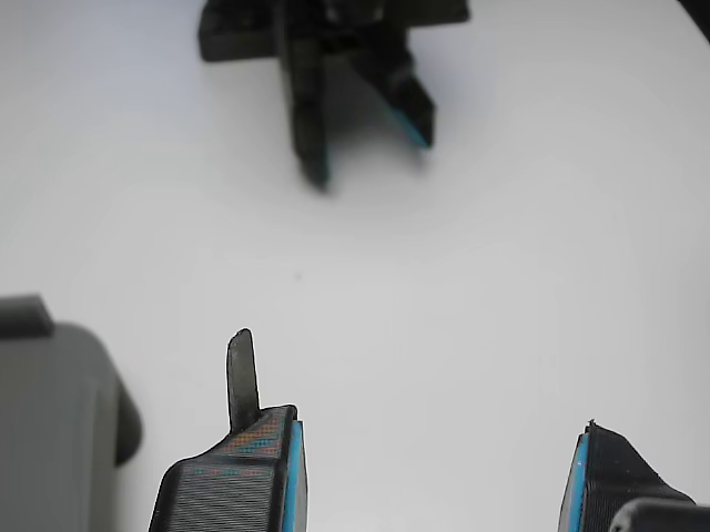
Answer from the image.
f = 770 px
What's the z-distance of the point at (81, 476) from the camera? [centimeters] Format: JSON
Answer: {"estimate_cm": 26.1}
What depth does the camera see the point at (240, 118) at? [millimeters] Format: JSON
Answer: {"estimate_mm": 472}
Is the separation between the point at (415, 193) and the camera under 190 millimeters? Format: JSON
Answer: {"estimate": false}
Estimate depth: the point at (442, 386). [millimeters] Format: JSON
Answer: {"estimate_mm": 357}
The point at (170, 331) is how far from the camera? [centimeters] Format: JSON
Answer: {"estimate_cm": 37.8}
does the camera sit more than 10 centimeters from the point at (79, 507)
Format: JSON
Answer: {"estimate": true}
